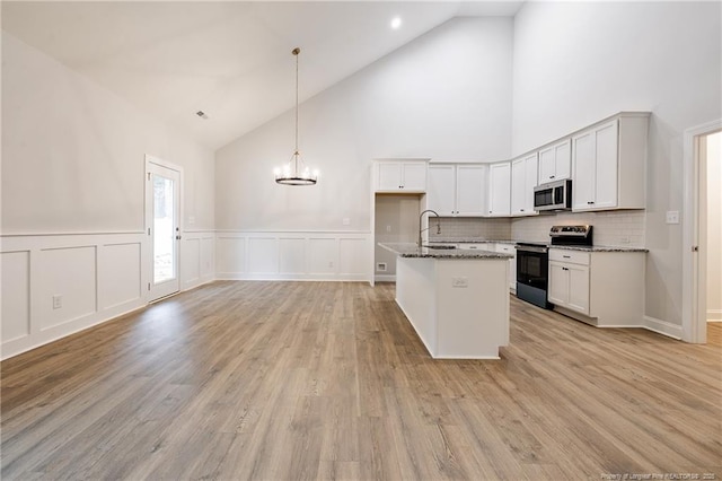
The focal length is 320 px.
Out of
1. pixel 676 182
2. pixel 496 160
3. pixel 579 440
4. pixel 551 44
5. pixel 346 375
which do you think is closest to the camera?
pixel 579 440

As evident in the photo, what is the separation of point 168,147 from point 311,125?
9.33 ft

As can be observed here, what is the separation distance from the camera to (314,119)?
700cm

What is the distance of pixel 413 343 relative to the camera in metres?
3.22

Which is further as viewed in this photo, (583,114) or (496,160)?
(496,160)

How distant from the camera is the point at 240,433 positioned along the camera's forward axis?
5.81ft

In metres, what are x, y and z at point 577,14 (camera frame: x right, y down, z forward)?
(3.32, -3.47, 4.98)

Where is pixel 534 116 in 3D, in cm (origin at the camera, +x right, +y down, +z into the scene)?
(329, -235, 617)

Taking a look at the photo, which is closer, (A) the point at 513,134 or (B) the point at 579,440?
(B) the point at 579,440

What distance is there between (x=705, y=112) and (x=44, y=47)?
251 inches

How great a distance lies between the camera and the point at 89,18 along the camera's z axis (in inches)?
118

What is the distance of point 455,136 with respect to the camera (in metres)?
7.00

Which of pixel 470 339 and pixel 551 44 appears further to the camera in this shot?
pixel 551 44

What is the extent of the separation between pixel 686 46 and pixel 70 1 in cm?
592

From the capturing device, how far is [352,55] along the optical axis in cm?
616

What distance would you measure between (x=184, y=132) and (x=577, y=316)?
6.80m

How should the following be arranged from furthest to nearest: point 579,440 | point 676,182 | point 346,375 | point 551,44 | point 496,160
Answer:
1. point 496,160
2. point 551,44
3. point 676,182
4. point 346,375
5. point 579,440

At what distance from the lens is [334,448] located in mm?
1655

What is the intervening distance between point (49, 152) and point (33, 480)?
120 inches

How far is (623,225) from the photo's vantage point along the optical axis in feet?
13.5

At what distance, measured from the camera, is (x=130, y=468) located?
4.96 ft

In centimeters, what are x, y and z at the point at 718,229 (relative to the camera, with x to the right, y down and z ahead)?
(441, -13, 401)

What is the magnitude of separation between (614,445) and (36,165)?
4892 millimetres
